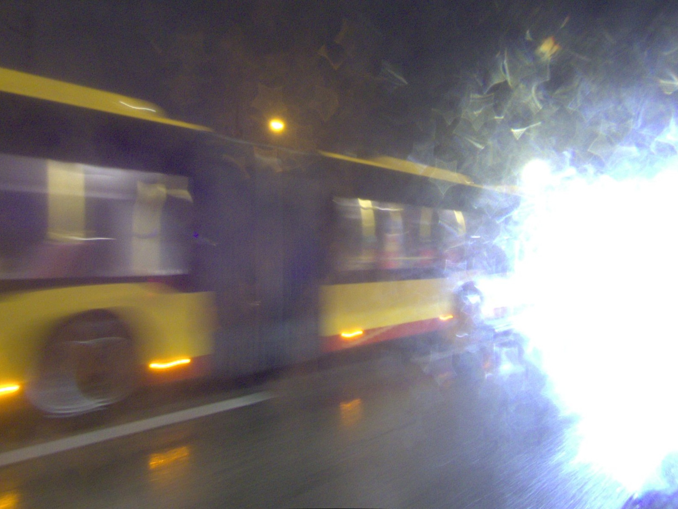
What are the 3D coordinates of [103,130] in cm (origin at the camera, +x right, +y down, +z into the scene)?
(-211, -107, 375)

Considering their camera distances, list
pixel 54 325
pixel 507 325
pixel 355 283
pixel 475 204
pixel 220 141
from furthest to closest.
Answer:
1. pixel 507 325
2. pixel 475 204
3. pixel 355 283
4. pixel 220 141
5. pixel 54 325

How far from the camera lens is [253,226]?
4770 mm

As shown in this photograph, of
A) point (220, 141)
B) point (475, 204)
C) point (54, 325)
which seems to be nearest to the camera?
point (54, 325)

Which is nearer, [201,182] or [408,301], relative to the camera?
[201,182]

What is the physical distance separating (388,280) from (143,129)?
372 cm

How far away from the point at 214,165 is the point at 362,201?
84.9 inches

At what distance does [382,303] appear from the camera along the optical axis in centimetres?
609

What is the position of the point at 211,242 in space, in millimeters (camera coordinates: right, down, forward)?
(-1338, -117, 4420)

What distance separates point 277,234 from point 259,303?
80 cm

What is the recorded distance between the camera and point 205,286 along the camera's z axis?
4315 mm

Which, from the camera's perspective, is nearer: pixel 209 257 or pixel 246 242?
pixel 209 257

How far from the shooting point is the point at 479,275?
787cm

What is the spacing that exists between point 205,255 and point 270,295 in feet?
3.03

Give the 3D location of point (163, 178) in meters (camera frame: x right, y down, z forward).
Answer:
(-1.70, -0.71, 4.07)

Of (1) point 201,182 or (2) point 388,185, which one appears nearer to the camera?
(1) point 201,182

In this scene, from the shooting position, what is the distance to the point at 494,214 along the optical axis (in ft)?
26.6

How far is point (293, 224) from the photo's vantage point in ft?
16.8

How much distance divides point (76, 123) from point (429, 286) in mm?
5182

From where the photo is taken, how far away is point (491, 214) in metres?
8.14

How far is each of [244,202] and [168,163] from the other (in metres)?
0.92

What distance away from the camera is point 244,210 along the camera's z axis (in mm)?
4692

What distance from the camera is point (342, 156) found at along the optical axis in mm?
5653
